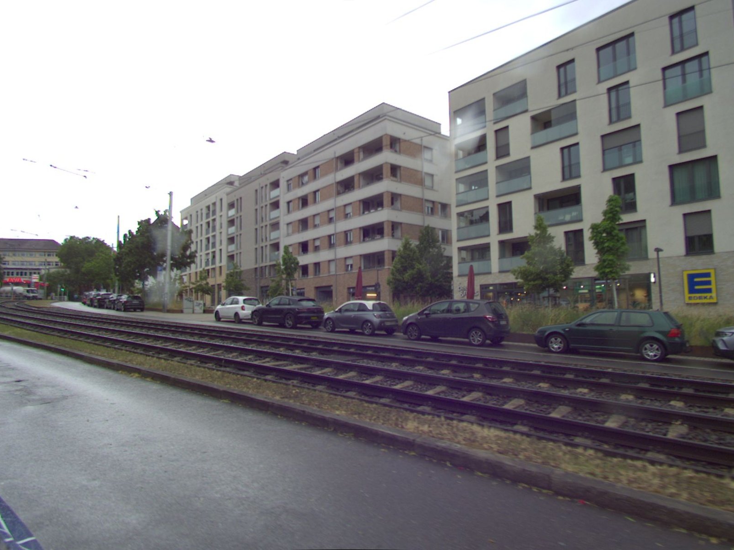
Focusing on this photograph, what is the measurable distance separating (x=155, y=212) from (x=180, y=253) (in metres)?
4.44

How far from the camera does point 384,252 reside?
45264mm

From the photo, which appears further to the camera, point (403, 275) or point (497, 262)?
point (497, 262)

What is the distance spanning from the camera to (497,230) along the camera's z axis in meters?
35.6

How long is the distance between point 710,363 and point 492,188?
77.8ft

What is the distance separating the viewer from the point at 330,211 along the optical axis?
5268cm

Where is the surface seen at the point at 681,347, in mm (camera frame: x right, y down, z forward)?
(8471, 1889, 12645)

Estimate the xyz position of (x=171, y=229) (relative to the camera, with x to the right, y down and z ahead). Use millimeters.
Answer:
(-18263, -4140, 42002)

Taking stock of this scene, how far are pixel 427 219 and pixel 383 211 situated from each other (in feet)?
19.6

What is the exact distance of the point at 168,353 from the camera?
35.2ft

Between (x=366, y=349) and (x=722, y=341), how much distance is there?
30.3ft

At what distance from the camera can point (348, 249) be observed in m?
49.7

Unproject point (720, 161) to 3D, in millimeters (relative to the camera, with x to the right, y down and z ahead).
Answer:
(18799, -5895, 25051)

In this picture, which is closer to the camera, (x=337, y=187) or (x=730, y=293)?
(x=730, y=293)

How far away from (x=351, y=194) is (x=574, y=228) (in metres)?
25.0

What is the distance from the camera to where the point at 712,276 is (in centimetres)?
2502

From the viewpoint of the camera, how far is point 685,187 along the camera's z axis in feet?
86.9

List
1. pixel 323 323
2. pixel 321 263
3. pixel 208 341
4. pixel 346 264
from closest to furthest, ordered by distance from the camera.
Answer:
pixel 208 341 → pixel 323 323 → pixel 346 264 → pixel 321 263

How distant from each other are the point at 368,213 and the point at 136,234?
2513cm

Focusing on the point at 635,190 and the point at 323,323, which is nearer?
the point at 323,323

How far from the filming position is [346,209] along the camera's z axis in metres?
50.7

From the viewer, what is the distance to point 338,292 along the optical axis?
51048mm

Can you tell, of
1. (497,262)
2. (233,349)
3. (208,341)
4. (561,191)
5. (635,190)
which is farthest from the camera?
(497,262)
